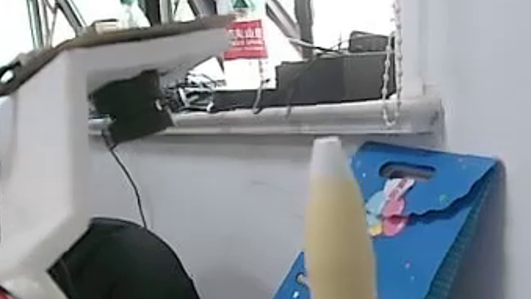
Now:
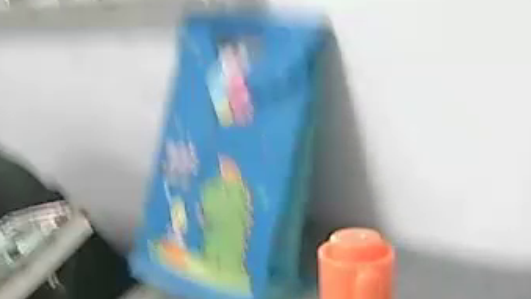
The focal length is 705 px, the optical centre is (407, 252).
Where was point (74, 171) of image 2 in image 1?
[212, 277]
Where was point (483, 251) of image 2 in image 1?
out of view
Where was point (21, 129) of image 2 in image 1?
[179, 234]
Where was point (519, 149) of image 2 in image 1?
out of view
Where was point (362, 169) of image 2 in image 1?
out of view
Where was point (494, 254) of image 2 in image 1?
out of view
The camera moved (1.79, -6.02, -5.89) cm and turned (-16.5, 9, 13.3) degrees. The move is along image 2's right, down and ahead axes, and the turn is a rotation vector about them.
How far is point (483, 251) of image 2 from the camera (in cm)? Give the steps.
In image 1: out of view, so can't triangulate
Estimated depth ≈ 66.4 cm
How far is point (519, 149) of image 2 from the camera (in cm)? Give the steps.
In image 1: out of view, so can't triangulate
Estimated depth ≈ 58.3 cm
